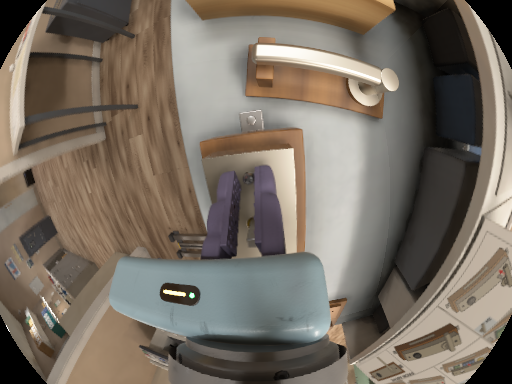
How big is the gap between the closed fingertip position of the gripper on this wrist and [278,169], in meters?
0.016

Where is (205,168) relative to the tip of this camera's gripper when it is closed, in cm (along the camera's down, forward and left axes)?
(-0.6, 0.5, 3.8)

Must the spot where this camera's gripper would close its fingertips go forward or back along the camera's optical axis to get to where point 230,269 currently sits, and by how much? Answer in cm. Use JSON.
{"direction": "back", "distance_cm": 6.3}

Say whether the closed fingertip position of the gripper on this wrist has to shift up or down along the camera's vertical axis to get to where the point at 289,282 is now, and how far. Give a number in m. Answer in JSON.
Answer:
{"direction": "down", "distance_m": 0.040}

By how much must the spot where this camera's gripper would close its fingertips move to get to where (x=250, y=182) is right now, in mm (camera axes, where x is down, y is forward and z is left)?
(5, 2, 4)

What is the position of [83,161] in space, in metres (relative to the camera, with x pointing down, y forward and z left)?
(-0.336, 1.176, 1.902)

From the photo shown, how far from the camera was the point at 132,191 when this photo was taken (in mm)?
1244

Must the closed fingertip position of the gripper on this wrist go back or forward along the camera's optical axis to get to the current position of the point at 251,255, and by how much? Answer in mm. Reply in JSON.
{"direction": "forward", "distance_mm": 35}

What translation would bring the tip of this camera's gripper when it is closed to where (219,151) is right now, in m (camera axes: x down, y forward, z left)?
(-0.024, 0.027, 0.032)

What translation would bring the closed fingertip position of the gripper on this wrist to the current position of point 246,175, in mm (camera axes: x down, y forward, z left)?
(0, 0, 7)

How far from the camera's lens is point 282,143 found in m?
0.138

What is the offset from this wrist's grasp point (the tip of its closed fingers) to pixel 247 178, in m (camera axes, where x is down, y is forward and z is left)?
(0.002, 0.004, 0.006)

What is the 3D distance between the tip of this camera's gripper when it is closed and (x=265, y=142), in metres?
0.037

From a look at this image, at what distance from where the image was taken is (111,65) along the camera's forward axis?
79.1 cm

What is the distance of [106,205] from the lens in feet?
4.460

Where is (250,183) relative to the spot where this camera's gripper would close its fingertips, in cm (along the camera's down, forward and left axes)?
(0.6, 0.2, 0.4)

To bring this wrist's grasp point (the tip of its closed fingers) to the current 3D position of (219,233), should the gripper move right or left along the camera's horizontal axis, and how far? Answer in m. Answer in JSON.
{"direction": "left", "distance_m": 0.018}
